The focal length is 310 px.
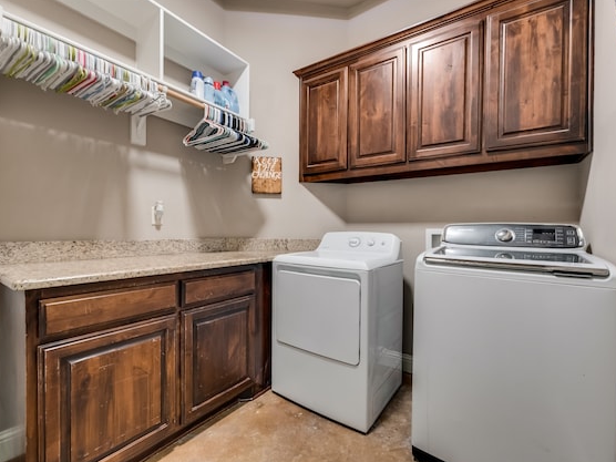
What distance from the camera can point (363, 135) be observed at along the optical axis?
2.22 meters

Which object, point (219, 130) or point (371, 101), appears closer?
point (219, 130)

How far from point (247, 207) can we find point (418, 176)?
131cm

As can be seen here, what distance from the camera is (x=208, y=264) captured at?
1.55 m

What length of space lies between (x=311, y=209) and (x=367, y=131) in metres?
0.78

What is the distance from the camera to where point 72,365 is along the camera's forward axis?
1.11 m

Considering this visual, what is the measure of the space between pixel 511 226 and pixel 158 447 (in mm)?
2094

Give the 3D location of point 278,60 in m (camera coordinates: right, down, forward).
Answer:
(-0.25, -1.39, 2.53)

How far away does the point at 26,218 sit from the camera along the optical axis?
56.0 inches

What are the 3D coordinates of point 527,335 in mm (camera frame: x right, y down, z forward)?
(819, 389, 1212)

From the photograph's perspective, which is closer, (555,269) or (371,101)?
(555,269)

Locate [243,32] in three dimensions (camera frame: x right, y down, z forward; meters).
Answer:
(-0.52, -1.57, 2.44)

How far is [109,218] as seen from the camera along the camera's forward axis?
171cm

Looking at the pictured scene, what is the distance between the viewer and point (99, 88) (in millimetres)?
1377

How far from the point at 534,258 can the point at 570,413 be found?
0.59 meters

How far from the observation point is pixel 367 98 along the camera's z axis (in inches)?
86.6

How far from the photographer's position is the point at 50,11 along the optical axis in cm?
147

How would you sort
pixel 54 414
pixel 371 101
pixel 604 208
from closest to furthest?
pixel 54 414
pixel 604 208
pixel 371 101

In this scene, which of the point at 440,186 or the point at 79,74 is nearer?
the point at 79,74

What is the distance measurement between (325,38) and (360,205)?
1.43 m

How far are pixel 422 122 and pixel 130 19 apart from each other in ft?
5.91

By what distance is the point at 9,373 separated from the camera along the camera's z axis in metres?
1.21

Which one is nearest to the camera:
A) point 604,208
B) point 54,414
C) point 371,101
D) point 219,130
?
point 54,414
